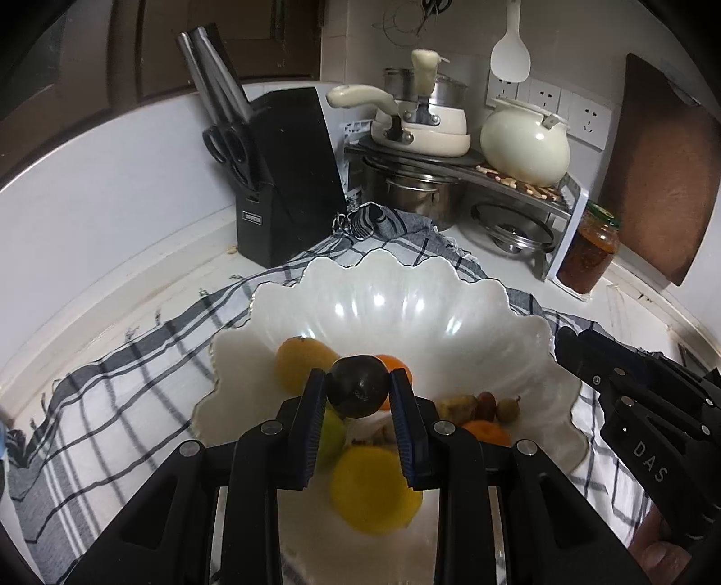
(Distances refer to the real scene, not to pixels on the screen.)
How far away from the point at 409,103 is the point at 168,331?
45.8 centimetres

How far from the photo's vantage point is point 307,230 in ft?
1.225

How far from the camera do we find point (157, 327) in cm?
26.7

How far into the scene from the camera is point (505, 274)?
0.392 m

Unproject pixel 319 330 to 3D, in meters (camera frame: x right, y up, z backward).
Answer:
(-0.036, -0.023, -0.259)

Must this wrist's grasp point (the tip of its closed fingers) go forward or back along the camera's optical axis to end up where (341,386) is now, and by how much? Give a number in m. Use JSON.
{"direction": "back", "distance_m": 0.018}

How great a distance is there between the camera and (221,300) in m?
0.301

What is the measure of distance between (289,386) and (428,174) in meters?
0.365

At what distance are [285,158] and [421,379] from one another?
278 millimetres

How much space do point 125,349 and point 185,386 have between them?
10.8 centimetres

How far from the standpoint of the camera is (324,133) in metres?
0.306

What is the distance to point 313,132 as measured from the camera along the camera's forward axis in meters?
0.291

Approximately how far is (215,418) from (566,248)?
1.504 ft

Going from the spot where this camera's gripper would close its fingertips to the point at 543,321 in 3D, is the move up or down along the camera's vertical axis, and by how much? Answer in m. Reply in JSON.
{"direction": "up", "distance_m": 0.021}

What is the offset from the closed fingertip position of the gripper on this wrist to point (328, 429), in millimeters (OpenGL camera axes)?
(-18, -44, -34)

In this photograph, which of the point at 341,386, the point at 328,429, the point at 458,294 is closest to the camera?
the point at 341,386

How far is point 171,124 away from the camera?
23.1 centimetres

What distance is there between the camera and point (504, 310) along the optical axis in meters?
0.243

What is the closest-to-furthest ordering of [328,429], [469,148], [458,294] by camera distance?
[328,429]
[458,294]
[469,148]

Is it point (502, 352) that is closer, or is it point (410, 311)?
point (502, 352)

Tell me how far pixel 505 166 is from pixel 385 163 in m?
0.195

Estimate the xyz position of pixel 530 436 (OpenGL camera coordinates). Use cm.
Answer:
(14.1, -10.7, -17.6)

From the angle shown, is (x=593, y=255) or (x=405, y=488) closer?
(x=405, y=488)

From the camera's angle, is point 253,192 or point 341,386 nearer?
point 341,386

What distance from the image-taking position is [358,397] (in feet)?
0.366

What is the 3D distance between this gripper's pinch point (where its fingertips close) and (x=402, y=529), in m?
0.121

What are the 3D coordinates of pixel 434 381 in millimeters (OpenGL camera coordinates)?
(71, -70, -245)
